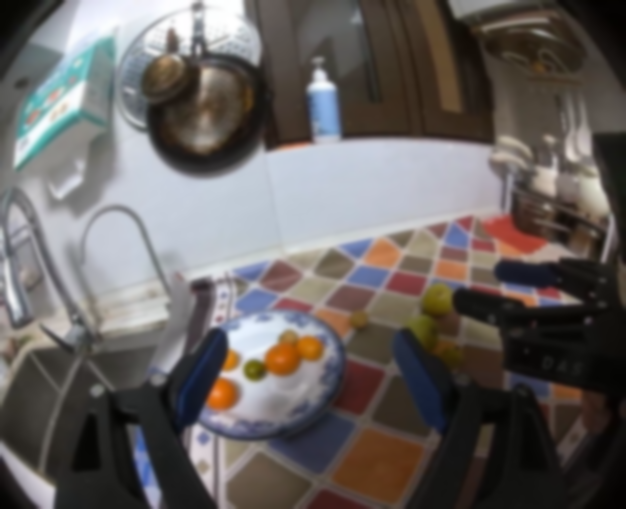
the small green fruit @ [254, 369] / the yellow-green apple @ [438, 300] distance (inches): 10.3
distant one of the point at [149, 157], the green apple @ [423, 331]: point at [149, 157]
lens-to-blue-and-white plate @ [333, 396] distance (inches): 8.9
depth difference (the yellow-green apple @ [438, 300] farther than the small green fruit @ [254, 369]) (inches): 1.6
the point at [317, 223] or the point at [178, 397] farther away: point at [317, 223]
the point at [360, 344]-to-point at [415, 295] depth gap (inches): 2.9
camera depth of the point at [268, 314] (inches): 14.6
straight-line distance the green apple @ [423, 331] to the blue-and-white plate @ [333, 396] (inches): 5.0
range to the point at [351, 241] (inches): 19.4
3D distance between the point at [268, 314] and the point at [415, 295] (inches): 9.7
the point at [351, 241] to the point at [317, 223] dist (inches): 3.2
